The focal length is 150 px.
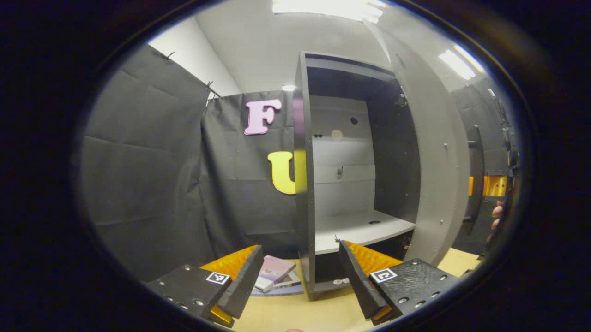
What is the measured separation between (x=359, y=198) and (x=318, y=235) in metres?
0.310

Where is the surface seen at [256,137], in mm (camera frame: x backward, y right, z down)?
(-956, -262, -228)

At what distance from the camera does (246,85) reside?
2266 mm

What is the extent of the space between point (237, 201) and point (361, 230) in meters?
0.746

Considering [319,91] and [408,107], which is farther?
[319,91]

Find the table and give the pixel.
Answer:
(295, 316)

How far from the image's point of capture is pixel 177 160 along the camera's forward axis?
2.258 ft

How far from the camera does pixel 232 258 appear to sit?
105mm

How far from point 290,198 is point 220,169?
50.8 cm

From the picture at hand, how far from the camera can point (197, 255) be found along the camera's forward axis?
0.618 m

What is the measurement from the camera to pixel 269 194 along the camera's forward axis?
89.6 cm

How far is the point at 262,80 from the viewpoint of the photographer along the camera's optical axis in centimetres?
216.3

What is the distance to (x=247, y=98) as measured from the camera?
1010 mm

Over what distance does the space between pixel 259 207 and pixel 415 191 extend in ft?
2.753

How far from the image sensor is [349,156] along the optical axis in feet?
2.076

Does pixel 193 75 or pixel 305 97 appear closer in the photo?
pixel 305 97

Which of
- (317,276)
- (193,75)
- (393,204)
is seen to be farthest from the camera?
(193,75)

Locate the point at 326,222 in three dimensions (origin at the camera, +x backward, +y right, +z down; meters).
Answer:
(-0.554, 0.124, 0.255)

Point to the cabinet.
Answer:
(304,184)
